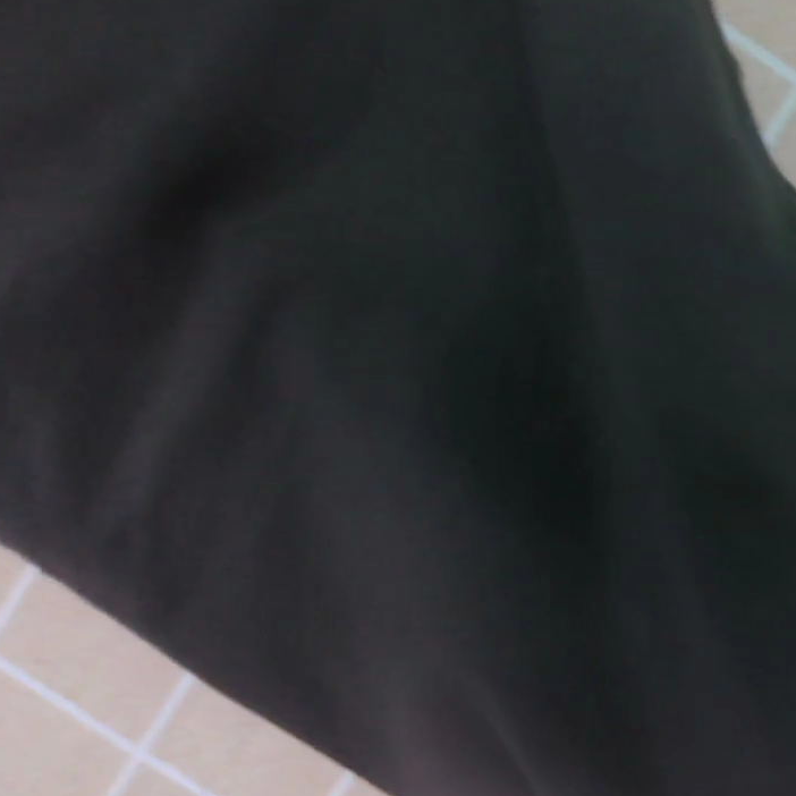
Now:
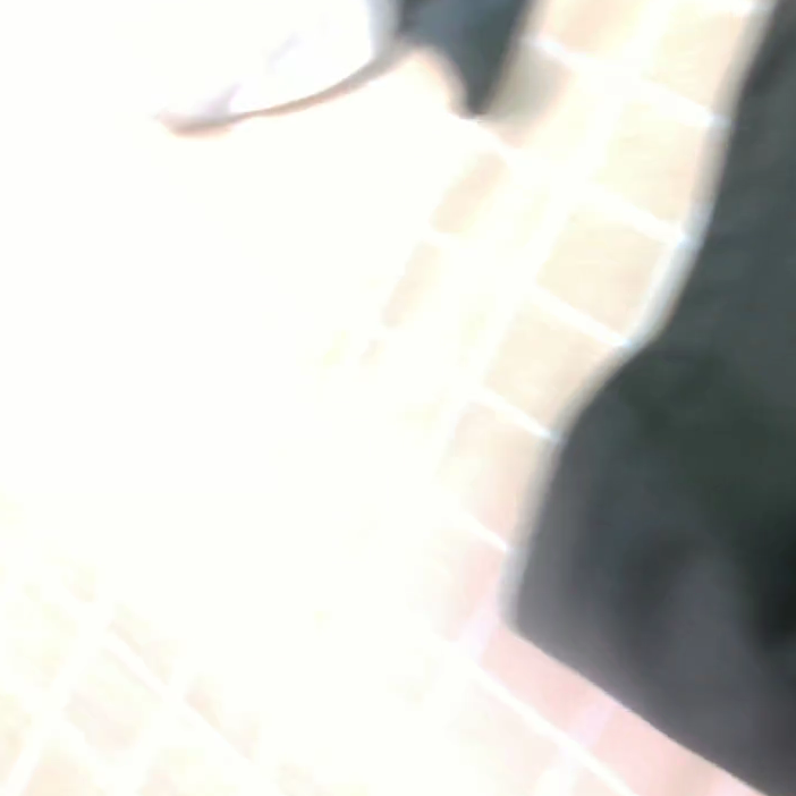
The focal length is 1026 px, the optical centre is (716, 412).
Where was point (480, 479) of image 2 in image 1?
out of view
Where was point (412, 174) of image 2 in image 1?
out of view
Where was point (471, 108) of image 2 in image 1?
out of view
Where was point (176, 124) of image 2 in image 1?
out of view
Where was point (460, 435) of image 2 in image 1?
out of view
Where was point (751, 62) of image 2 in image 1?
out of view
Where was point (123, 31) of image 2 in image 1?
out of view
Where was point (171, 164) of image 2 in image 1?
out of view
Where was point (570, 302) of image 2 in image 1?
out of view
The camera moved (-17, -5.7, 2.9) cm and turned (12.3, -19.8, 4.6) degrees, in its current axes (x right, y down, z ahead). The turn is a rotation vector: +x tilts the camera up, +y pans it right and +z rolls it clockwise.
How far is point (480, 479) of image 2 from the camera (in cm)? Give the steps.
Same point in image 1: out of view, so can't triangulate
Depth by eye ~ 35.1 cm
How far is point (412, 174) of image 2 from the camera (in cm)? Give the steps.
Same point in image 1: out of view, so can't triangulate
Depth by eye ~ 38.2 cm
